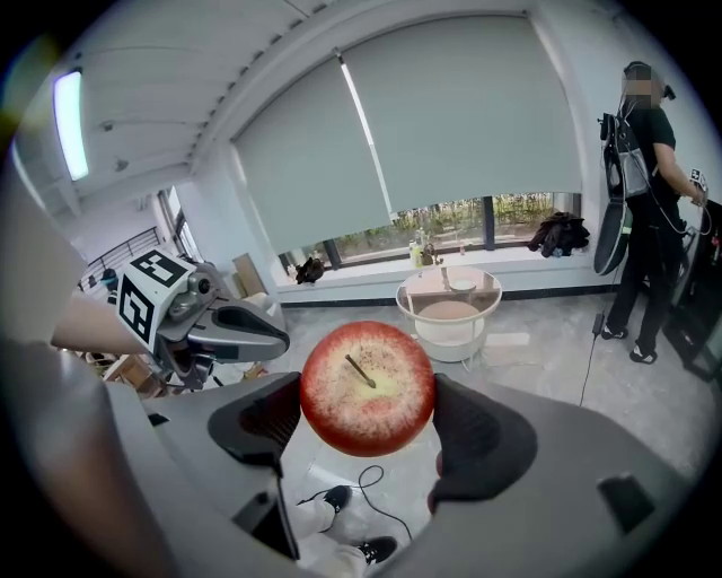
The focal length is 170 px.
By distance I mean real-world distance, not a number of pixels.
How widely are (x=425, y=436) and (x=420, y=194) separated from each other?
180.6 centimetres

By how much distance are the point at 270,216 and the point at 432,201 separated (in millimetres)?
2107

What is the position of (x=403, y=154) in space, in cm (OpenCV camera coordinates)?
(35.9, -120.7, 125.5)

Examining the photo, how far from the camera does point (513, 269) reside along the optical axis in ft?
3.930

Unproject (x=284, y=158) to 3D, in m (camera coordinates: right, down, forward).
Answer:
(-0.922, -1.560, 1.621)

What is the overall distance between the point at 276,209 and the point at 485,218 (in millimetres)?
2443

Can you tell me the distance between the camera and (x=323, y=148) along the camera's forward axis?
1442 millimetres

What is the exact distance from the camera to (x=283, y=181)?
1787 millimetres

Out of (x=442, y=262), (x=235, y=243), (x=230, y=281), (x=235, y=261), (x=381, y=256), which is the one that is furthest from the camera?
(x=230, y=281)

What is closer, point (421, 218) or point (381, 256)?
point (421, 218)

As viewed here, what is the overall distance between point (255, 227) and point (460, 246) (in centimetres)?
269.3

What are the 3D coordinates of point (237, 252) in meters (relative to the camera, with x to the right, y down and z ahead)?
(-2.156, -0.654, 2.516)

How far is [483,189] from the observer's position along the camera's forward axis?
3.802ft

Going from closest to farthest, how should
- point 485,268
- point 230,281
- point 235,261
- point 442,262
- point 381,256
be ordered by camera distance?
point 485,268, point 442,262, point 381,256, point 235,261, point 230,281

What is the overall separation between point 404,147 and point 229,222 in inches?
106.12

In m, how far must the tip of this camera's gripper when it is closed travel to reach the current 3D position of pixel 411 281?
1.213

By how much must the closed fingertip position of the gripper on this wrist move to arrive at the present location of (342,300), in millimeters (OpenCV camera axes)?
(-254, 83, 2057)

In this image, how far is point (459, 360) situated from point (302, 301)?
2165mm

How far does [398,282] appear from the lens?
1.723m

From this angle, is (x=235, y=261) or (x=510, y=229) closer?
(x=510, y=229)

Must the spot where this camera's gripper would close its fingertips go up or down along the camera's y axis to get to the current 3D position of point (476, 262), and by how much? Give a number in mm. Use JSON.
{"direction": "up", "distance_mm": 299}

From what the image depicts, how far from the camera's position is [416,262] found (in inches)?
61.84

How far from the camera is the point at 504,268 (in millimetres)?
1230

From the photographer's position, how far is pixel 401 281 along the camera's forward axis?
1702 mm

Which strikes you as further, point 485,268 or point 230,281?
point 230,281

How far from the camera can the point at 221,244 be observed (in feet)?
8.514

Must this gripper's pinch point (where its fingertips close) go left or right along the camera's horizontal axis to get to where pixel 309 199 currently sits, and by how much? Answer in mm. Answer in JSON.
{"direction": "left", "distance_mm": 613}
